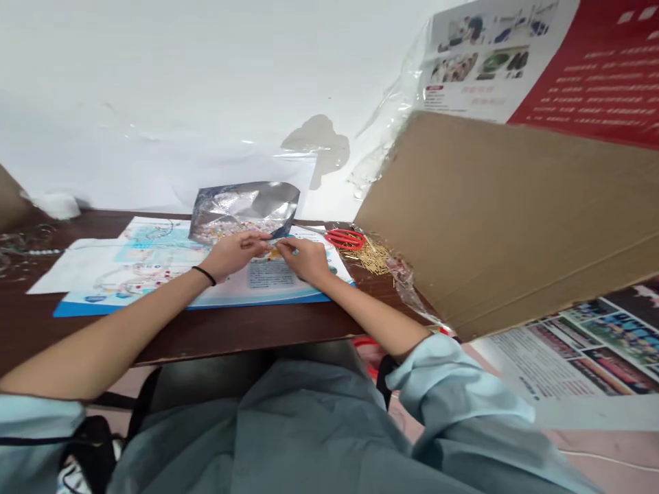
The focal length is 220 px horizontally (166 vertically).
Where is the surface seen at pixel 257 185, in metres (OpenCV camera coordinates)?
(-0.158, -0.180, 0.471)

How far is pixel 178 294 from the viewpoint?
0.842 ft

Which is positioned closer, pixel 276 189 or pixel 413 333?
pixel 413 333

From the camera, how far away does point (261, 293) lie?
348 millimetres

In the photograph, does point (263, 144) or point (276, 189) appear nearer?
point (263, 144)

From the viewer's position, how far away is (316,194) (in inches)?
21.09

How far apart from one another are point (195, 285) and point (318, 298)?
0.18 meters

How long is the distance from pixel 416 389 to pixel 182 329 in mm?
308

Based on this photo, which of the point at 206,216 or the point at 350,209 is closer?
the point at 206,216

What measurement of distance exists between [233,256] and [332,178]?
1.120 ft

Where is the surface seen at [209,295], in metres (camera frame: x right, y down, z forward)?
(-0.185, 0.099, 0.325)

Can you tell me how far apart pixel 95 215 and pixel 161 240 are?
0.21 metres

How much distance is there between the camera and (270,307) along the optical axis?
33.3 centimetres

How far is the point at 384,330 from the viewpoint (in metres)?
0.30

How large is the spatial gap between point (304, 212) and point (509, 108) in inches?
16.71

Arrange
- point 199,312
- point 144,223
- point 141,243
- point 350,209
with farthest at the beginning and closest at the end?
point 350,209 → point 144,223 → point 141,243 → point 199,312

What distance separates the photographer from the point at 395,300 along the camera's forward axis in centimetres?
41.8

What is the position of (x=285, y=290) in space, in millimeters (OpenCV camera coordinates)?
(-75, 98, 364)

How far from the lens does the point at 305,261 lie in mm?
351

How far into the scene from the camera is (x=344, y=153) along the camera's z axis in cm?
47.6

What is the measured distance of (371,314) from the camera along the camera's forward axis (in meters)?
0.32

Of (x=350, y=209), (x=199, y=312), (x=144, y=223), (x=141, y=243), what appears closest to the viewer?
(x=199, y=312)

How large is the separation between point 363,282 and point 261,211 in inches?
12.50
